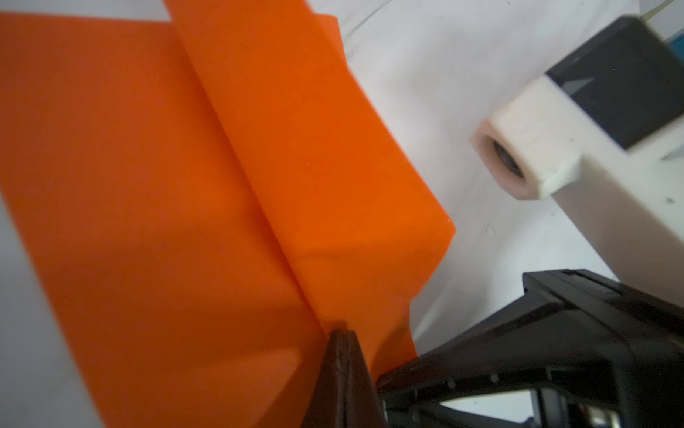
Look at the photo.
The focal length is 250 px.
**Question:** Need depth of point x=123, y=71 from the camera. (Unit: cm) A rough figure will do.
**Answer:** 6

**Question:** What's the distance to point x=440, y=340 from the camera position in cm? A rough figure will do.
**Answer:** 13

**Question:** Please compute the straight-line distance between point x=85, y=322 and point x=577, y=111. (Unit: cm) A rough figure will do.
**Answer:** 14

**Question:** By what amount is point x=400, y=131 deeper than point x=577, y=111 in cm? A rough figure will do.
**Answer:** 4

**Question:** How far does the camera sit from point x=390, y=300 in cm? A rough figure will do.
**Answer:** 11

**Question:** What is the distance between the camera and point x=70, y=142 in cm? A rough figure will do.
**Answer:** 6

